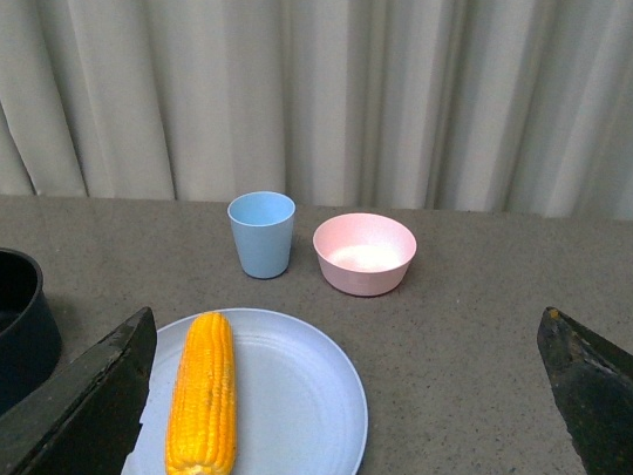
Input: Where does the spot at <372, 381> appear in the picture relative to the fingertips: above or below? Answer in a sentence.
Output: In the picture, the spot at <372, 381> is below the fingertips.
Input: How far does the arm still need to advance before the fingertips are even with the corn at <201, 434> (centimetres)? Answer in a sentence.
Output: Ignoring sideways offset, the corn at <201, 434> is ahead of the fingertips along the tool axis by 13.3 centimetres.
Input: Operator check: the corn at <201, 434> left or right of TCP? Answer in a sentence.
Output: In the photo, the corn at <201, 434> is found to the left of the gripper.
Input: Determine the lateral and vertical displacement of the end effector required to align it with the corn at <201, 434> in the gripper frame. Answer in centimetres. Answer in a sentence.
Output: The in-plane displacement from the gripper axis to the corn at <201, 434> amounts to 7.9 centimetres left and 23.3 centimetres down.
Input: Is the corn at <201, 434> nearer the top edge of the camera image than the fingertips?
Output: No.
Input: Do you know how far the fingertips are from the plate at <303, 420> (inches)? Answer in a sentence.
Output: The gap from the gripper tips to the plate at <303, 420> is around 12.9 inches.
